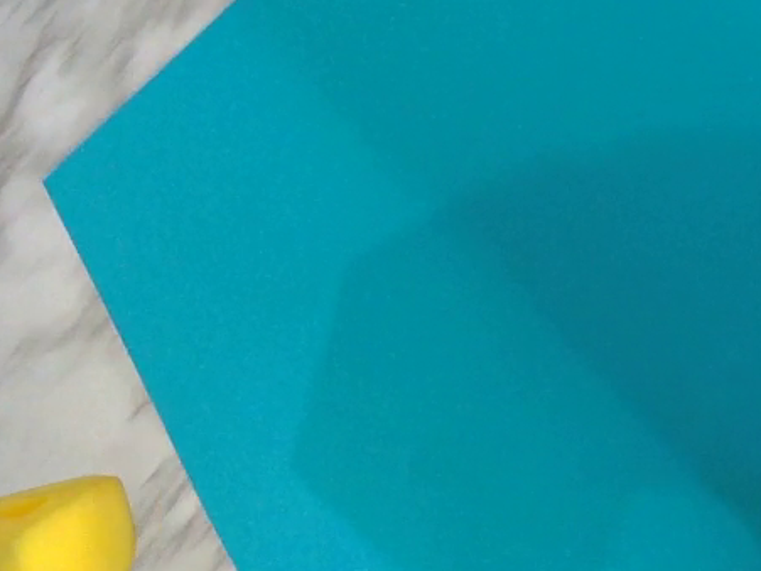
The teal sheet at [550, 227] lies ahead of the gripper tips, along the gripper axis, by 2.6 centimetres.
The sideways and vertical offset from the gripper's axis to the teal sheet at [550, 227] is 1.4 centimetres to the right and 3.3 centimetres up.
